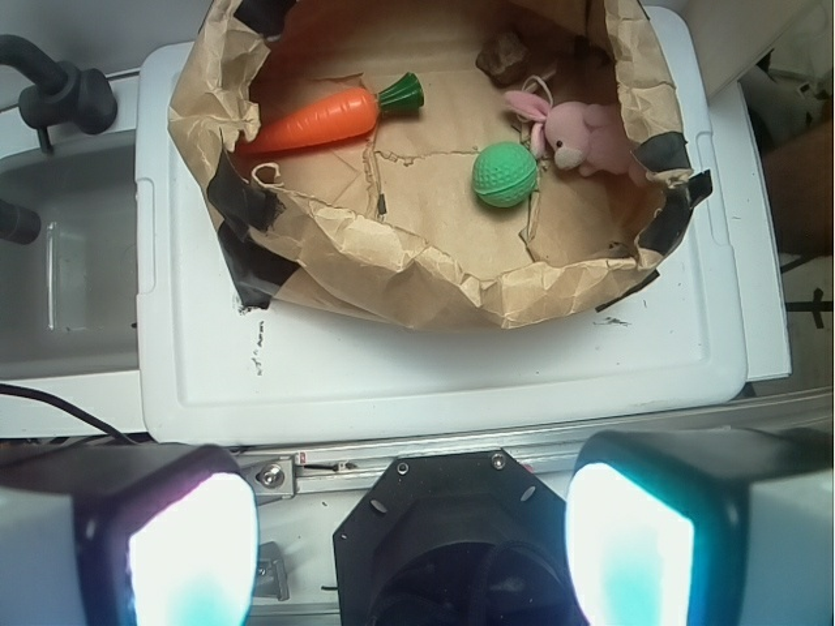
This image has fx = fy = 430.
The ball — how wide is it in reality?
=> ~40 millimeters.
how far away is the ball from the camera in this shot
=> ~266 millimeters.
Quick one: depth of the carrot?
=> ~281 millimeters.
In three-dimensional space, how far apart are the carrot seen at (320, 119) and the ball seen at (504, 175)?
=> ~126 millimeters.
